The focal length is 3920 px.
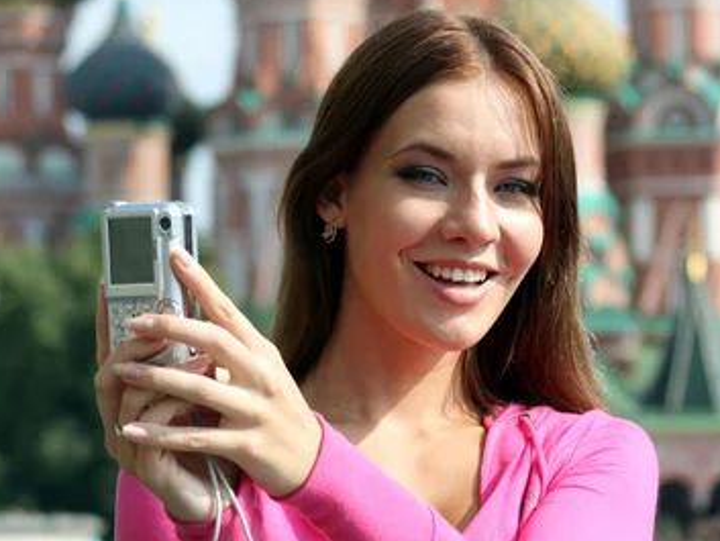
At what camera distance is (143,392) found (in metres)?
3.24

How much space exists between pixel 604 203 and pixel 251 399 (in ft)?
192

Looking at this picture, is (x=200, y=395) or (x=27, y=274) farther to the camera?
(x=27, y=274)

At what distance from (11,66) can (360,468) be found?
65.0 meters

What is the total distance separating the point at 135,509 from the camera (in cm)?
356

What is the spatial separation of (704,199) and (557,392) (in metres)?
60.4

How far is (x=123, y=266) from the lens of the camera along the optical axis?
3.28 m

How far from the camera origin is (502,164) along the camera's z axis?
3606 mm

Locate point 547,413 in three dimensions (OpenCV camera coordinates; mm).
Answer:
(180, 137, 3756)

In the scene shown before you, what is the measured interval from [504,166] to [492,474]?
289 mm

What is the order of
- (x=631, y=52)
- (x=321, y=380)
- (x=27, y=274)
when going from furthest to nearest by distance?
(x=631, y=52) → (x=27, y=274) → (x=321, y=380)

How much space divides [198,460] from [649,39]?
61.5m

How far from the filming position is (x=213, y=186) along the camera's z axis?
2434 inches

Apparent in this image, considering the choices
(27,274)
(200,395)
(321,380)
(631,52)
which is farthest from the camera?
(631,52)

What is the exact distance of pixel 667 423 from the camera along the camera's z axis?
188ft

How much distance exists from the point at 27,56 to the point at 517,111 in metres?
64.8

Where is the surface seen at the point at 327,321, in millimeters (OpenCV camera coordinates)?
(-32, 50, 3820)

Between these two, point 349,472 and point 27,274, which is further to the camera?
point 27,274

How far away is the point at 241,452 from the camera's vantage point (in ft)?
10.6

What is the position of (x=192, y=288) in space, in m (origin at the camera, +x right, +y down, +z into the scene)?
(-0.14, 0.02, 3.25)

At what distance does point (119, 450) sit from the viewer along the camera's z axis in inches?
130

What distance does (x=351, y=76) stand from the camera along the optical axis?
11.9 ft
